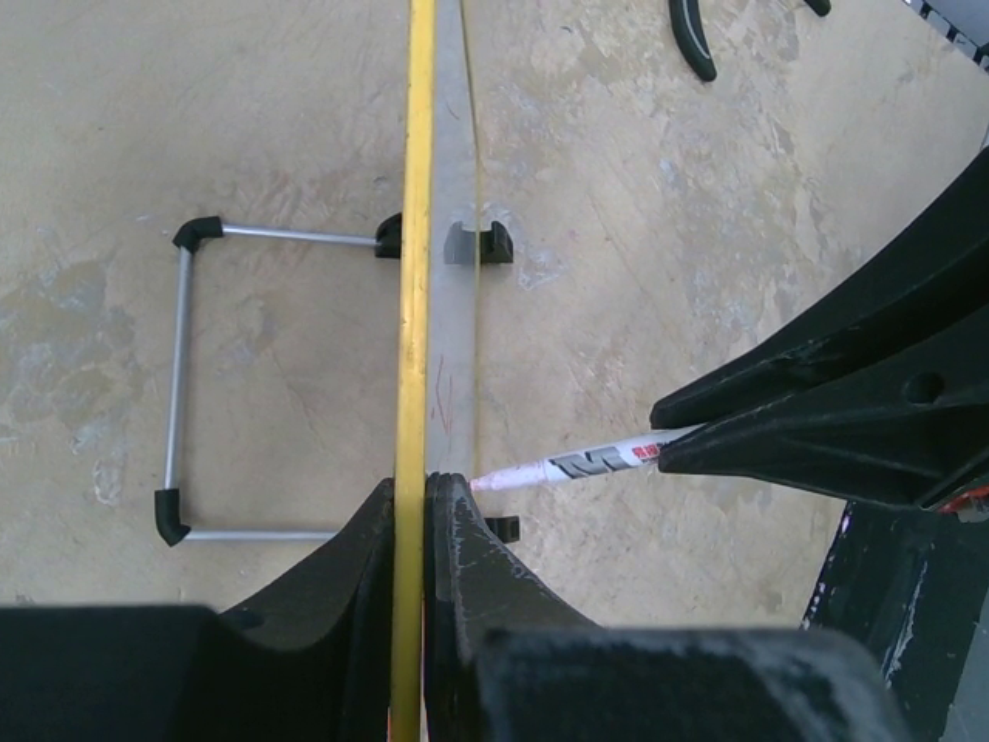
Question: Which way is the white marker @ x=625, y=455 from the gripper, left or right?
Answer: Right.

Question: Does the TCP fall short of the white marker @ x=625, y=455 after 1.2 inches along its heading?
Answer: Yes.

